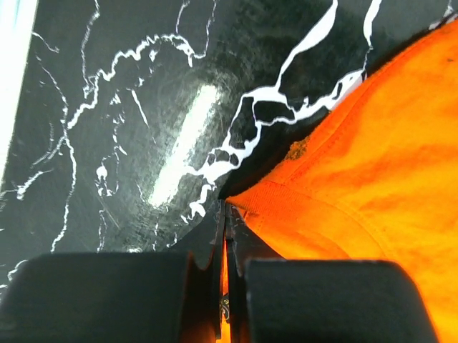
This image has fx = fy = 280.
the orange cloth at (365, 189) lateral displacement - Right 6.6 cm
depth to the orange cloth at (365, 189) - 13.2 cm
